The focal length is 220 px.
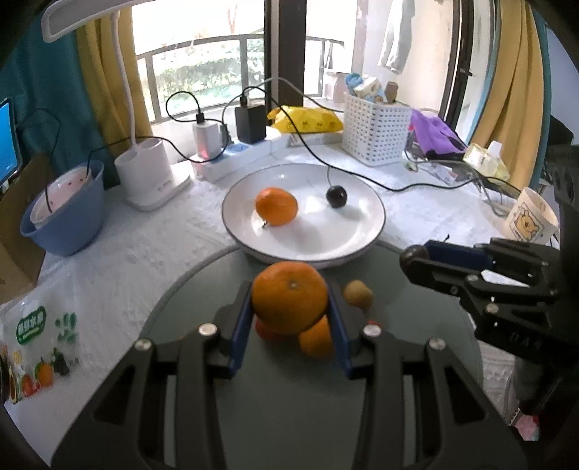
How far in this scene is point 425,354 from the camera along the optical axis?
0.061 metres

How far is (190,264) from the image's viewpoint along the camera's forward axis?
0.690 ft

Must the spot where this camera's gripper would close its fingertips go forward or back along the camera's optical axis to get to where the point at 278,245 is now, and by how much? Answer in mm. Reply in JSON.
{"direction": "forward", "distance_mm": 89}

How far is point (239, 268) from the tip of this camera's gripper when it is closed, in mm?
89

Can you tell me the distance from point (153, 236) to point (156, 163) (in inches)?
4.94

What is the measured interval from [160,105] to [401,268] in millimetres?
1928

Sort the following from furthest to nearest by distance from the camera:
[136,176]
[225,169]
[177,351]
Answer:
[225,169] → [136,176] → [177,351]

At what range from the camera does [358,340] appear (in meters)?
0.073

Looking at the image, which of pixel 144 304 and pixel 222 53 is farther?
pixel 222 53

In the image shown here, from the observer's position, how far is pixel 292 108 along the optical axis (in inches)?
14.90

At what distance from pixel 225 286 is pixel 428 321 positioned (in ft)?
0.623

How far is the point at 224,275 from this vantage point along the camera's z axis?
201 mm

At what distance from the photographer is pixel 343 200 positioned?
25.2 cm

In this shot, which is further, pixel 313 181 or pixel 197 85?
pixel 197 85

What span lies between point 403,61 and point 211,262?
146.8 centimetres

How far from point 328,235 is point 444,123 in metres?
0.544

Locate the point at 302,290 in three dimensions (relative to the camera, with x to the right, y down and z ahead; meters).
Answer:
(0.007, 0.025, 0.099)

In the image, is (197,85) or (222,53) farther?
(197,85)

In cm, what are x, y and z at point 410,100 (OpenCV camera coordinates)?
(105.2, -114.6, 143.3)

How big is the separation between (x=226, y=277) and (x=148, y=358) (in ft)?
0.471

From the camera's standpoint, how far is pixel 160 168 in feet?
0.961

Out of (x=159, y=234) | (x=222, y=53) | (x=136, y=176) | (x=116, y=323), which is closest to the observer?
(x=116, y=323)

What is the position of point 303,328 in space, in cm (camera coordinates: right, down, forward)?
(0.8, 4.5, 10.0)

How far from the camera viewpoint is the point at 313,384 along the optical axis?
133 millimetres

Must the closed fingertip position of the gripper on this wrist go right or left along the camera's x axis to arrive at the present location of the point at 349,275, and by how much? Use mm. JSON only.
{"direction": "right", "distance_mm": 58}

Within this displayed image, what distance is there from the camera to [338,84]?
1.674m

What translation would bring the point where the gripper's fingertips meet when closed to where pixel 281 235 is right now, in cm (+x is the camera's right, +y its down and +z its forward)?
(-0.6, -3.4, 9.9)
